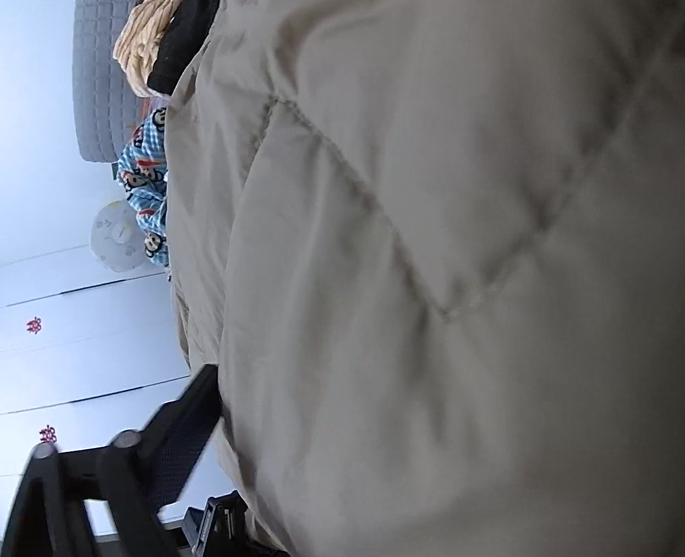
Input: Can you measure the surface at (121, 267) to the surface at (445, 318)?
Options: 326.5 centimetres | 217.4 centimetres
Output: 217.4 centimetres
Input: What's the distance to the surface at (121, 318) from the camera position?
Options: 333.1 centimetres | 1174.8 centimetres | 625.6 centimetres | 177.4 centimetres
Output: 177.4 centimetres
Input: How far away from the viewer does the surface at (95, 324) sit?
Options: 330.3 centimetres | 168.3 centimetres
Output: 168.3 centimetres
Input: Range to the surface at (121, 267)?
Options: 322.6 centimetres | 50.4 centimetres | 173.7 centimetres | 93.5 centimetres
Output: 173.7 centimetres
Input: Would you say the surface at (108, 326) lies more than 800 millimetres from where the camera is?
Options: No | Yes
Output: Yes
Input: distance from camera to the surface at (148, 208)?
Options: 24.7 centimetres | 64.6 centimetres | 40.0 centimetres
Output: 64.6 centimetres
